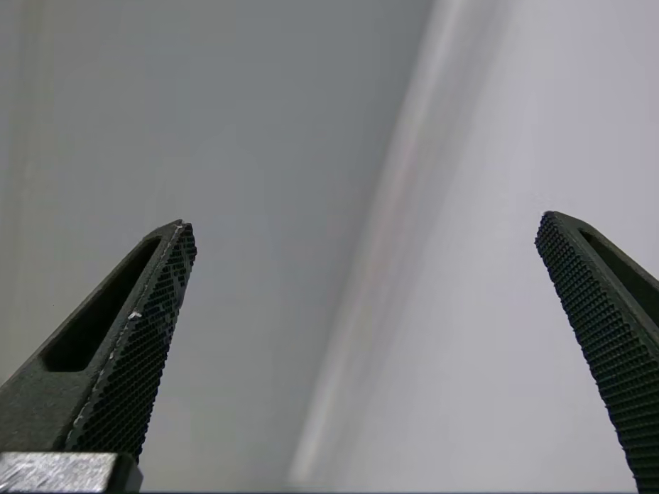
What depth does the camera see pixel (563, 272) at (m)?
0.111 m

Could you estimate how far pixel (175, 89) is from the camera (m)?
0.458 m

How far away from the viewer does pixel (45, 128) sit (m)?
0.439 m

How far is pixel (376, 88) to pixel (45, 128) (m)?
0.338 m

Of pixel (413, 55) and pixel (585, 267), which is a longer way from the camera?
pixel (413, 55)

